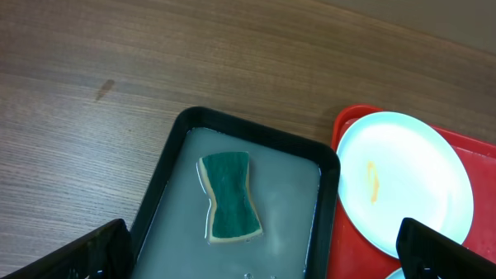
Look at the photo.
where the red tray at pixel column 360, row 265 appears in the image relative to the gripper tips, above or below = Below
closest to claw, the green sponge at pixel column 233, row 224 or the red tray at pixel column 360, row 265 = The green sponge
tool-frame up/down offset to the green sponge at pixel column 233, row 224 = 12.2 cm down
